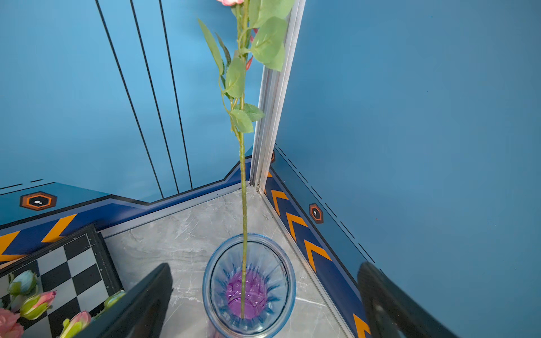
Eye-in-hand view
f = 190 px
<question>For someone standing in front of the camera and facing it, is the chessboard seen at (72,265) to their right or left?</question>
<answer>right</answer>
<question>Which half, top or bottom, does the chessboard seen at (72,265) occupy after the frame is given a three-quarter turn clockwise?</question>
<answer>bottom</answer>
